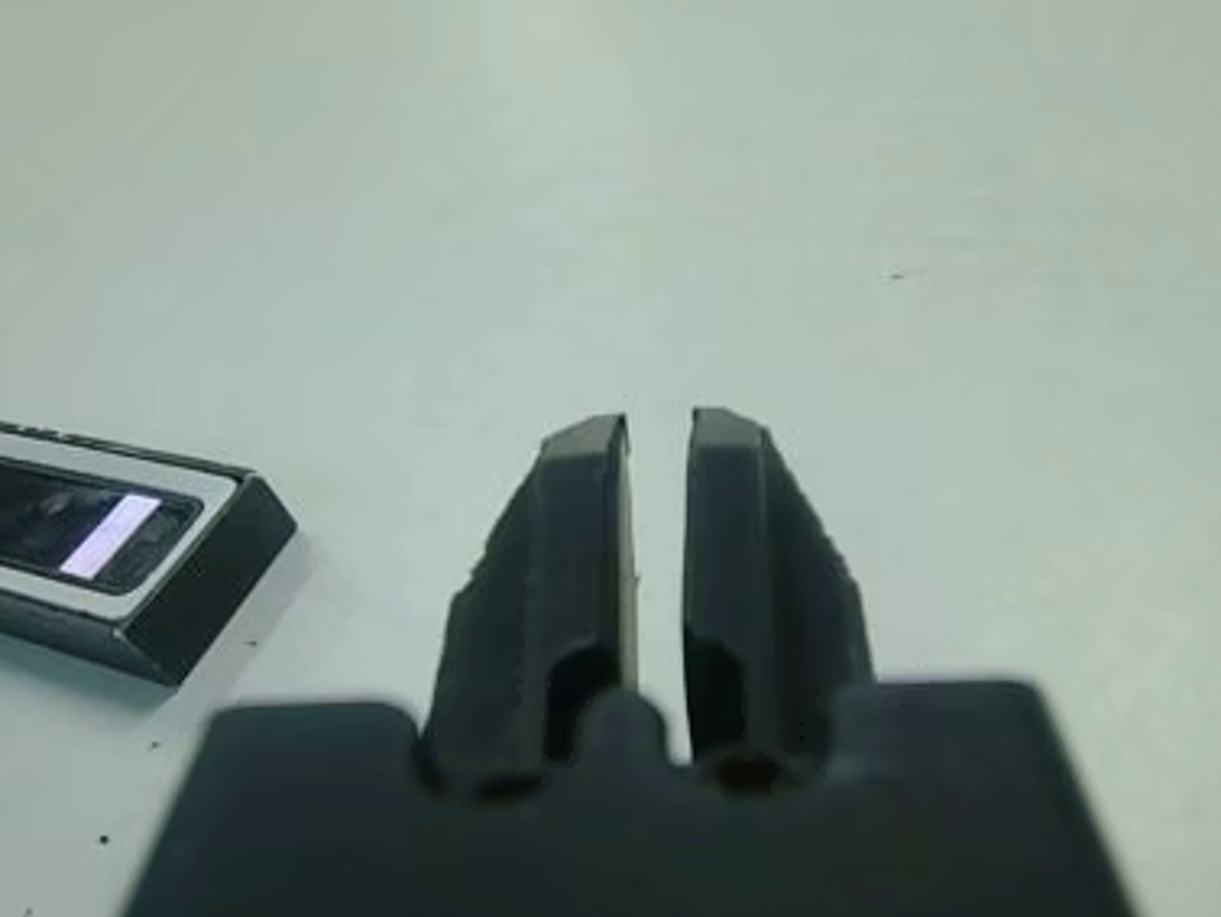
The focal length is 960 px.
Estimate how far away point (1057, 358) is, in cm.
23.5
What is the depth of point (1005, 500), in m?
0.210
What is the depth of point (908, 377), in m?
0.241
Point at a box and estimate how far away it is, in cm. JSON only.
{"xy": [153, 623], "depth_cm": 21.1}
